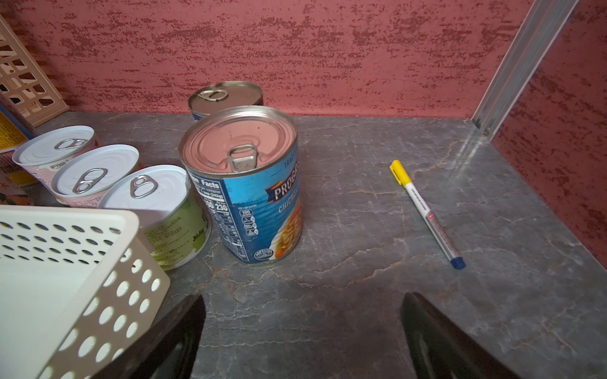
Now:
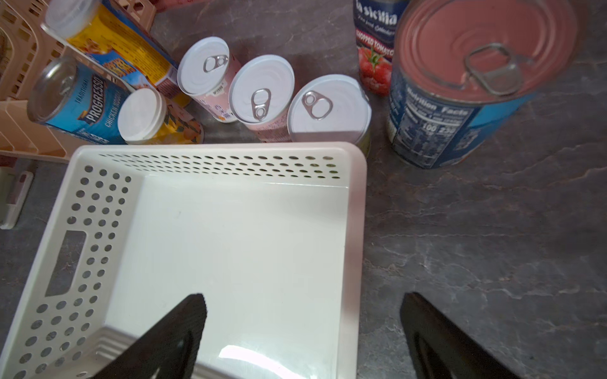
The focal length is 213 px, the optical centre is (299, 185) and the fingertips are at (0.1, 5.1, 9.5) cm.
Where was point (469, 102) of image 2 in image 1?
[213, 174]
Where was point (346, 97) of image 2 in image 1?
[173, 183]
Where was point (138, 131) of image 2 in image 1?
out of view
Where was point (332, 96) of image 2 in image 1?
[160, 181]
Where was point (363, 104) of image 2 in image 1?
[184, 189]
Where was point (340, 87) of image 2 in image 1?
[172, 175]
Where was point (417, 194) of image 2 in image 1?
[237, 292]
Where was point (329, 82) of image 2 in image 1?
[165, 171]
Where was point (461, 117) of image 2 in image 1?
[218, 190]
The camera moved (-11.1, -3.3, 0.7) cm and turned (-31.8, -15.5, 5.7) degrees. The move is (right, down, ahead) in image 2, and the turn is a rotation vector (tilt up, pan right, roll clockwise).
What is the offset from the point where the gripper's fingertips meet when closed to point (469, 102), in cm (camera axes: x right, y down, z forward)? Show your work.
Match in image 1: (213, 174)
Lens distortion: small
With the camera's turn undone = (213, 174) rotated by (31.8, 15.5, -5.7) degrees = (259, 51)
Disparity in x = 259 - 469 = -210 px
Pixels from centre = 259 - 299 = -40 px
Depth = (focal length × move right - pixels from centre × move ahead) / disparity = (213 × (-11.1) - (-40) × 0.7) / (-210) = (-2364.3 - (-28)) / (-210) = -2336.3 / (-210) = 11.1 cm
Right of the camera ≈ 8.9 cm
Down from the camera ≈ -4.0 cm
From the fingertips = (right, down, depth) - fingertips = (8.9, -4.0, 11.1) - (0.1, 5.1, 9.5) = (8.8, -9.1, 1.6) cm
If I closed now, would that point be between the fingertips? no
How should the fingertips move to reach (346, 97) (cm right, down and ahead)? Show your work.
Match in image 1: (173, 183)
Lens distortion: small
With the camera's turn undone = (173, 183) rotated by (31.8, 15.5, -5.7) degrees = (224, 70)
Disparity in x = 224 - 346 = -122 px
Pixels from centre = 224 - 299 = -75 px
Depth = (focal length × move right - pixels from centre × move ahead) / disparity = (213 × (-11.1) - (-75) × 0.7) / (-122) = (-2364.3 - (-52.5)) / (-122) = -2311.8 / (-122) = 18.9 cm
Right of the camera ≈ 4.2 cm
Down from the camera ≈ -7.3 cm
From the fingertips = (right, down, depth) - fingertips = (4.2, -7.3, 18.9) - (0.1, 5.1, 9.5) = (4.1, -12.4, 9.4) cm
If I closed now, would that point be between the fingertips? no
